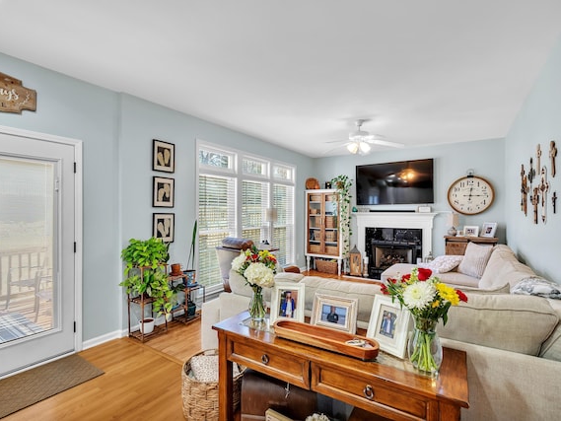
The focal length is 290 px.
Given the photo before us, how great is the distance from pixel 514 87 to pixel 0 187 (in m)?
4.96

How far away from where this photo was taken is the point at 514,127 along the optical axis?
4.25 metres

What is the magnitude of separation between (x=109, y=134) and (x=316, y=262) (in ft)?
16.2

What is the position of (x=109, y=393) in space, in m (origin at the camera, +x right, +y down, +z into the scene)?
(-1.32, 1.42, 2.27)

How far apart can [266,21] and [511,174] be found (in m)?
4.46

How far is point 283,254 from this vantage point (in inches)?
254

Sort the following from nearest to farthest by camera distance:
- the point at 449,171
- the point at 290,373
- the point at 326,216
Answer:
the point at 290,373, the point at 449,171, the point at 326,216

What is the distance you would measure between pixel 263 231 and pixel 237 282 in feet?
11.3

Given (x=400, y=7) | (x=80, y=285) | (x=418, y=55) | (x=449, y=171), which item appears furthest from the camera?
(x=449, y=171)

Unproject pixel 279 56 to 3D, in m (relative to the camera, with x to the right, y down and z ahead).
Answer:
(-0.01, -1.31, 2.50)

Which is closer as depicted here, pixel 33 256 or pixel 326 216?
pixel 33 256

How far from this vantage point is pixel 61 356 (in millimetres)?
2792

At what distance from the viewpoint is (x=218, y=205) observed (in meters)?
4.67

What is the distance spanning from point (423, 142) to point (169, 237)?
15.8 ft

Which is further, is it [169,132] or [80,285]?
[169,132]

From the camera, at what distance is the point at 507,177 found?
498cm

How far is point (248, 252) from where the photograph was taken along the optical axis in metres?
1.81

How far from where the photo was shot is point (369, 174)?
21.1 ft

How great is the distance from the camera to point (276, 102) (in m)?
3.56

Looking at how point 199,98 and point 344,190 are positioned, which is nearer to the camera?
point 199,98

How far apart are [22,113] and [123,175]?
99cm

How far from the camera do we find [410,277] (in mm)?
1263

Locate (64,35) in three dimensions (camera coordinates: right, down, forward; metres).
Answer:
(-1.63, -1.32, 2.21)
